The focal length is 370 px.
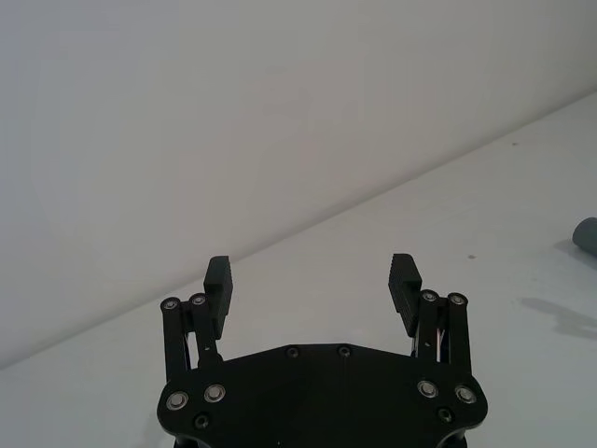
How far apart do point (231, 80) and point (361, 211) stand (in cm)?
23.3

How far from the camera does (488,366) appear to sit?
26.2cm

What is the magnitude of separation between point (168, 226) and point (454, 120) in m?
0.412

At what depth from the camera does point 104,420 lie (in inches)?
11.86

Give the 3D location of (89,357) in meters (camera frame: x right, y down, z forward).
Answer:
(-0.207, 0.132, 0.361)

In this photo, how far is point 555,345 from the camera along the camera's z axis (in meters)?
0.264

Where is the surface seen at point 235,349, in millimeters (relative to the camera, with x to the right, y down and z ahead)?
(-58, 116, 342)

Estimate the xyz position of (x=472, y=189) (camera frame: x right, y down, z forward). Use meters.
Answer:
(0.223, -0.046, 0.466)

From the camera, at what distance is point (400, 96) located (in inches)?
17.85

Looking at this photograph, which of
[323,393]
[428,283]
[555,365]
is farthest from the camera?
[428,283]

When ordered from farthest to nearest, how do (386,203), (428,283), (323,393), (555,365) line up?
(386,203) → (428,283) → (555,365) → (323,393)

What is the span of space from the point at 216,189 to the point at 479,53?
1.270 feet

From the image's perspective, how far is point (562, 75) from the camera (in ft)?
1.908

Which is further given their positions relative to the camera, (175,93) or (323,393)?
(175,93)

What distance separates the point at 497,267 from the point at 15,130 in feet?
1.442

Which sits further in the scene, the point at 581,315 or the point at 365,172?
the point at 365,172

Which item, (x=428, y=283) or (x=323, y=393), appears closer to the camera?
(x=323, y=393)

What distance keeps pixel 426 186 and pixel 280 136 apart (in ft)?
0.721

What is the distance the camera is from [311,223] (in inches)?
18.93

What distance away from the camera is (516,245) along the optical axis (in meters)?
0.368

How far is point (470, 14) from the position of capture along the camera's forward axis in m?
0.442

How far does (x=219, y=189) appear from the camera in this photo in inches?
15.89

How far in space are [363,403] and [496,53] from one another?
546mm
